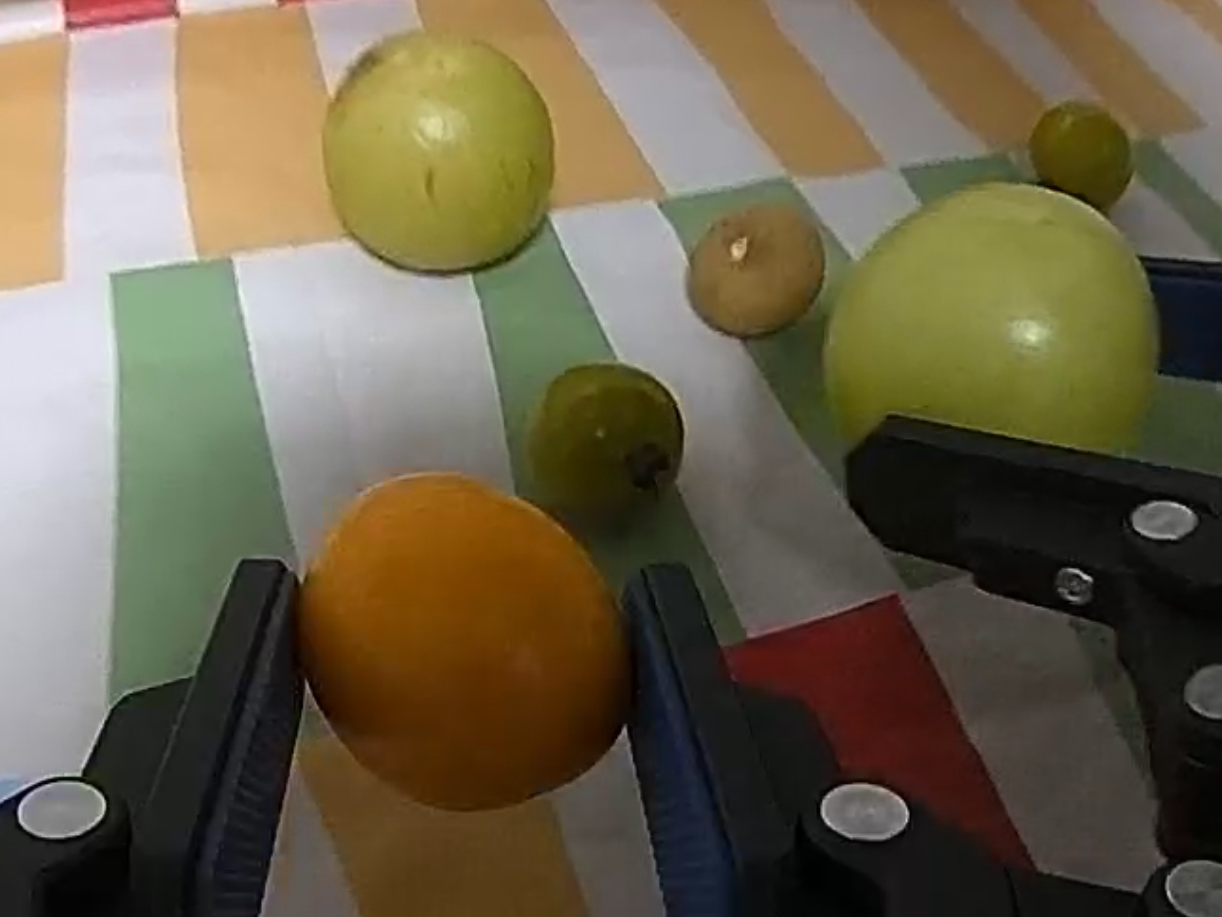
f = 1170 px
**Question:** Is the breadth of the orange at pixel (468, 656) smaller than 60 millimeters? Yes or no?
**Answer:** Yes

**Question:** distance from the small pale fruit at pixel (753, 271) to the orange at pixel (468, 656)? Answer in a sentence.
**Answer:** The small pale fruit at pixel (753, 271) and the orange at pixel (468, 656) sit about 140 millimeters from each other.

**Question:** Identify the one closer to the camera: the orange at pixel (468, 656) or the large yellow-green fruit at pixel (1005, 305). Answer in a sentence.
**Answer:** Comparing the orange at pixel (468, 656) with the large yellow-green fruit at pixel (1005, 305), the nearer to the camera is the orange.

